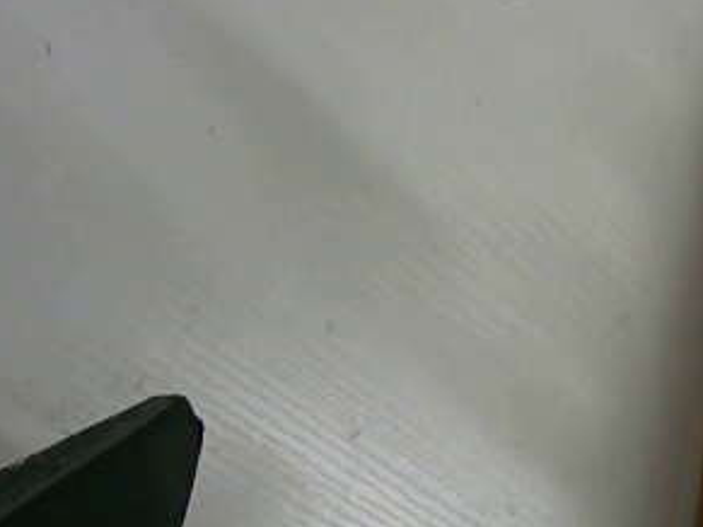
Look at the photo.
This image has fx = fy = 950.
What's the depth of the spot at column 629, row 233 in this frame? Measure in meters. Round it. Its depth is about 0.28 m.
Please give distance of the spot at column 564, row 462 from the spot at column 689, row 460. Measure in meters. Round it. The distance is about 0.05 m.
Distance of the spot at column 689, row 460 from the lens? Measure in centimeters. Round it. It's roughly 27 cm from the lens.
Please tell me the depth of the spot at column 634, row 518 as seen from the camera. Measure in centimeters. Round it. I'd estimate 26 cm.
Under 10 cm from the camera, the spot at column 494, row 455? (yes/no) no
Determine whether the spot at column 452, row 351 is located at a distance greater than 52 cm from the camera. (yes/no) no
